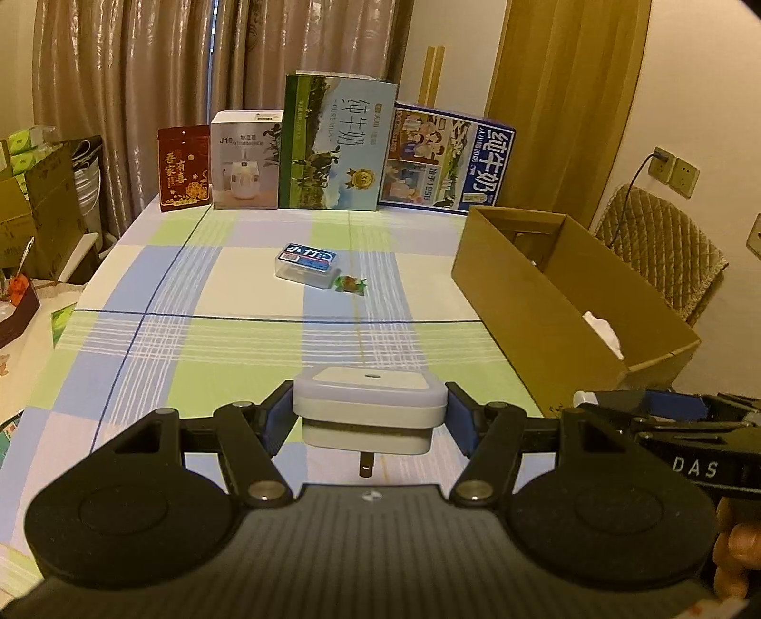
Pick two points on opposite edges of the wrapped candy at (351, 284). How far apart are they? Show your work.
Real span: about 4.8 cm
Endpoints: (334, 282), (366, 287)
Span in the image = sqrt((366 - 334)^2 + (287 - 282)^2) = 32 px
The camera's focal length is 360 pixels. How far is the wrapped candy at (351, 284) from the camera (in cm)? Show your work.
Depth = focal length * real span / span in the image = 360 * 4.8 / 32 = 54.0 cm
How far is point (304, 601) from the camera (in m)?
0.035
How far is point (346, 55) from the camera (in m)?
1.249
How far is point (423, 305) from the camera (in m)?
0.502
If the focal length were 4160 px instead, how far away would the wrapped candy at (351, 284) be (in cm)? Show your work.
Depth = focal length * real span / span in the image = 4160 * 4.8 / 32 = 624.0 cm
